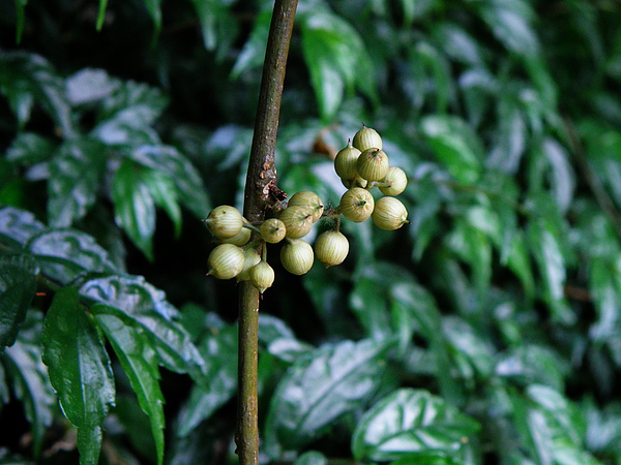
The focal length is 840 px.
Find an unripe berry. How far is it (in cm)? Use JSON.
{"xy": [347, 162], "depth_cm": 23.3}
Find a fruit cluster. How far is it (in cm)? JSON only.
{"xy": [306, 213], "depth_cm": 21.8}
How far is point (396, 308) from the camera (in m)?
0.47
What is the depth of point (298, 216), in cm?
21.7
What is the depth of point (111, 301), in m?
0.27
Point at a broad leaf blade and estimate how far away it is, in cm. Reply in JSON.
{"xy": [323, 391], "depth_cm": 34.3}
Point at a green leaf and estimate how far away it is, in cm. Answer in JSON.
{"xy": [410, 427], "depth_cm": 35.0}
